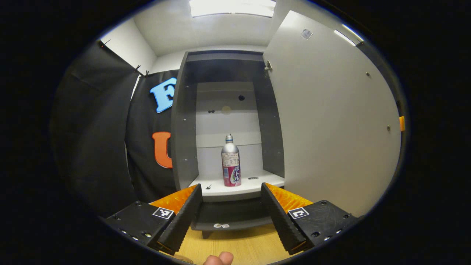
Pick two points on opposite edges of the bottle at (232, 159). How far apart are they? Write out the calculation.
Actual size ≈ 5.9 cm
Endpoints: (222, 161), (240, 159)
Apparent size = √((240 - 222)² + (161 - 159)²) = 18 px
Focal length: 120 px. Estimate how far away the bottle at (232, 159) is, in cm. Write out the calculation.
Distance = focal length · actual size / apparent size = 120 · 5.9 / 18 = 39.3 cm
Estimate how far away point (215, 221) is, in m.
0.36
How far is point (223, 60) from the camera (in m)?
0.41
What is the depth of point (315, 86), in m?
0.20
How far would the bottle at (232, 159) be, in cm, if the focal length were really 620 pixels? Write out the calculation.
Distance = focal length · actual size / apparent size = 620 · 5.9 / 18 = 203.2 cm
